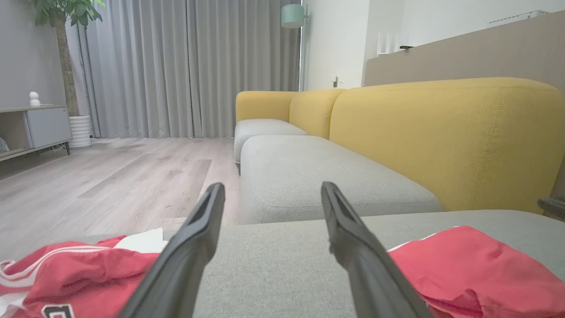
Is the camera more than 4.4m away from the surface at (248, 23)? no
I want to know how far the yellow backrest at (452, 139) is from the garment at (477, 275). A string stretched from the yellow backrest at (452, 139) to the garment at (477, 275) would measure 0.62m.
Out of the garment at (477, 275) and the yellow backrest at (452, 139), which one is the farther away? Of the garment at (477, 275) and the yellow backrest at (452, 139), the one sitting further away is the yellow backrest.
